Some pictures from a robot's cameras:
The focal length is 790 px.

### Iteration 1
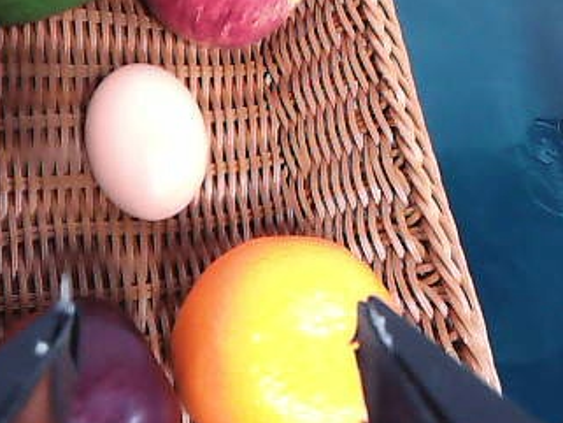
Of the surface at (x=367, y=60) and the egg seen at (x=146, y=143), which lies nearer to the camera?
Of the surface at (x=367, y=60) and the egg seen at (x=146, y=143), the one in front from the camera's view is the egg seen at (x=146, y=143).
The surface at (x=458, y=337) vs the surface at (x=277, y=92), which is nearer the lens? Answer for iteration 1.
Of the two, the surface at (x=458, y=337) and the surface at (x=277, y=92), the one nearest the camera is the surface at (x=458, y=337).
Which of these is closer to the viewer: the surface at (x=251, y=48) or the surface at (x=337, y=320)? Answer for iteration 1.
Of the two, the surface at (x=251, y=48) and the surface at (x=337, y=320), the one nearest the camera is the surface at (x=337, y=320).

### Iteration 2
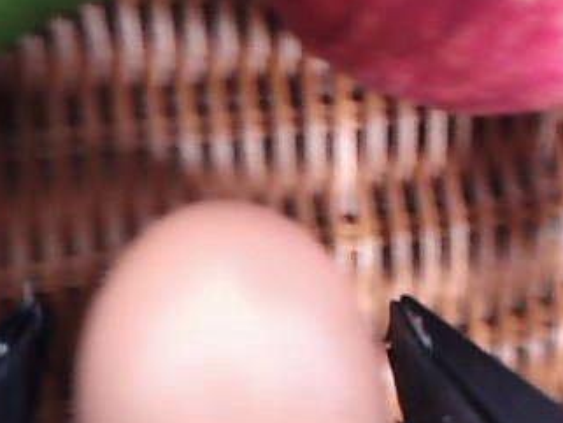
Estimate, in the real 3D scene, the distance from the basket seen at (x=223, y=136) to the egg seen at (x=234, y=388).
The distance from the basket seen at (x=223, y=136) to the egg seen at (x=234, y=388) is 4.8 centimetres.

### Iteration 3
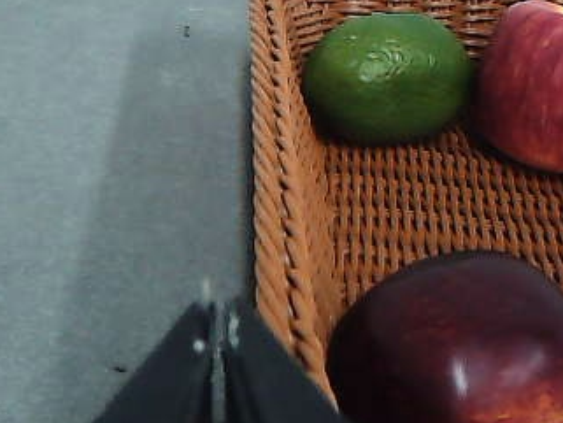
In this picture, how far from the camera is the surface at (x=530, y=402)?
From the lens, the surface at (x=530, y=402) is about 19.7 centimetres away.
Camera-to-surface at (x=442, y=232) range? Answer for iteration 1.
Judging by eye, the surface at (x=442, y=232) is 29.2 centimetres from the camera.
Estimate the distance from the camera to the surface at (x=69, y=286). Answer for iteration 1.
The z-distance from the camera to the surface at (x=69, y=286) is 26.7 centimetres.
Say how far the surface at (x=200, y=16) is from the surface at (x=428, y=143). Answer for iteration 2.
In the real scene, the surface at (x=200, y=16) and the surface at (x=428, y=143) are separated by 4.5 centimetres, point to point.
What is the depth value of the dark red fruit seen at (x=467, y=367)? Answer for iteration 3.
Judging by eye, the dark red fruit seen at (x=467, y=367) is 19.8 centimetres from the camera.
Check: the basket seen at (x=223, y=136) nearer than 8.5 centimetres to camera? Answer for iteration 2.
no
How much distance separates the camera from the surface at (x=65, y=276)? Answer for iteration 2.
Relative to the camera, the surface at (x=65, y=276) sits at a depth of 13.2 centimetres.
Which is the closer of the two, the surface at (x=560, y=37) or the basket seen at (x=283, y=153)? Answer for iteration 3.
In the comparison between the surface at (x=560, y=37) and the basket seen at (x=283, y=153), the closer to the camera is the basket seen at (x=283, y=153).
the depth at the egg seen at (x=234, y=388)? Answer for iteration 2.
The depth of the egg seen at (x=234, y=388) is 10.2 centimetres.
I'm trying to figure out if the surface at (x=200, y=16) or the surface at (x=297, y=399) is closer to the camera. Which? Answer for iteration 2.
Of the surface at (x=200, y=16) and the surface at (x=297, y=399), the one in front from the camera's view is the surface at (x=297, y=399).
